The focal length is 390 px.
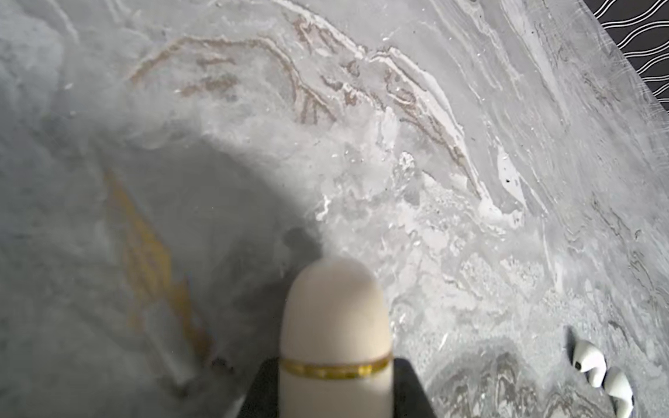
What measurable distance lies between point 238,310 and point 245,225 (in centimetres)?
2.1

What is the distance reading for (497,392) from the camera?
0.180 metres

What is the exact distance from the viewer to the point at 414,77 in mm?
171

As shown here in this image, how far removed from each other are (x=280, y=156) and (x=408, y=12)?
103 mm

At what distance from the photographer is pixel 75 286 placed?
85 mm

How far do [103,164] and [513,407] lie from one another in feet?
0.623

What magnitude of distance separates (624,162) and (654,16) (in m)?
0.218

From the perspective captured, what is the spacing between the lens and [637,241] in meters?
0.357

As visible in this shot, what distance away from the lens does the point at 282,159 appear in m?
0.121

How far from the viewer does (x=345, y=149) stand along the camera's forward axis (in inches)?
5.47

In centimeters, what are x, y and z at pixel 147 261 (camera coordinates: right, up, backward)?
(-4.4, -1.1, -9.4)

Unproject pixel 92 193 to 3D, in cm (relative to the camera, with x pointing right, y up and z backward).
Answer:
(-5.4, 0.4, -8.8)

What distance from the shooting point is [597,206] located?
0.305 m

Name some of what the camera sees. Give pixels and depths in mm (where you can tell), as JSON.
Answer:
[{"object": "cream case", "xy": [332, 312]}, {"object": "white earbuds", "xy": [620, 385], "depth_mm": 249}]

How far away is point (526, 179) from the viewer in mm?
230

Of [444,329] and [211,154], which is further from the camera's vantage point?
[444,329]

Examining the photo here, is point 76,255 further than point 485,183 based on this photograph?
No

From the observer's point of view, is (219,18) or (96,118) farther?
(219,18)
